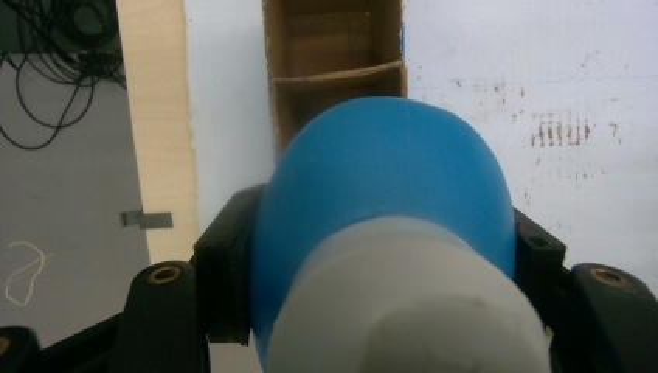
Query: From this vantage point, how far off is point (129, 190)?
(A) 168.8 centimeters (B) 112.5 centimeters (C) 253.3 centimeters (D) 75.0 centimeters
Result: B
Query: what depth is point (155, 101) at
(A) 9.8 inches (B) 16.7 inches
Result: B
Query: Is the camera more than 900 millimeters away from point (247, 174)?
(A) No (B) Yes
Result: A
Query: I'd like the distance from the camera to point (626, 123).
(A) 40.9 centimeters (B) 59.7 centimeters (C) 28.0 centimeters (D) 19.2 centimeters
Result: A
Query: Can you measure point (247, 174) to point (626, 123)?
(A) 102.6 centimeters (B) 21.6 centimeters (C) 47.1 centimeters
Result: C
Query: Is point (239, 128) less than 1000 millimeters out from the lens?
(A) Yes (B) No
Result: A
